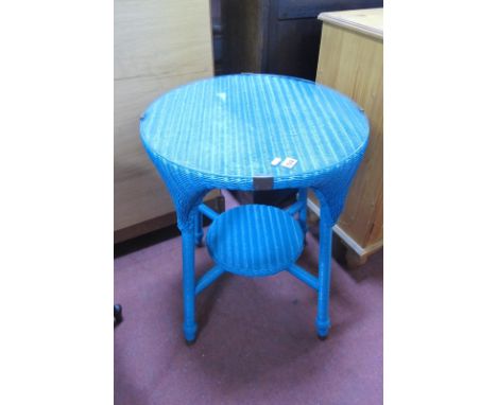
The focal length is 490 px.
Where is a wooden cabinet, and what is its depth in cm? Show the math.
Pixel: (363, 87)
Opposite edges: (353, 11), (363, 261)
Apparent size = sqrt((363 - 353)**2 + (261 - 11)**2) = 250 px
Physical size ~ 79.0 cm
Depth = focal length * physical size / apparent size = 490 * 79.0 / 250 = 154.8 cm
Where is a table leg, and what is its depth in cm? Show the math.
Pixel: (324, 281)
Opposite edges: (322, 338), (324, 222)
Apparent size = sqrt((324 - 322)**2 + (338 - 222)**2) = 116 px
Physical size ~ 34.8 cm
Depth = focal length * physical size / apparent size = 490 * 34.8 / 116 = 147.0 cm
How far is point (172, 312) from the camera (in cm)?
162.8
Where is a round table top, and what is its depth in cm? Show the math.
Pixel: (255, 127)
Opposite edges: (140, 125), (367, 127)
Apparent size = sqrt((367 - 140)**2 + (127 - 125)**2) = 227 px
Physical size ~ 59.2 cm
Depth = focal length * physical size / apparent size = 490 * 59.2 / 227 = 127.8 cm
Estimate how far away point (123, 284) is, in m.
1.723
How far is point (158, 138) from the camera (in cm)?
121.7
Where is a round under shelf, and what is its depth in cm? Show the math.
Pixel: (255, 240)
Opposite edges: (206, 241), (303, 240)
Apparent size = sqrt((303 - 206)**2 + (241 - 240)**2) = 97 px
Physical size ~ 31.0 cm
Depth = focal length * physical size / apparent size = 490 * 31.0 / 97 = 156.6 cm
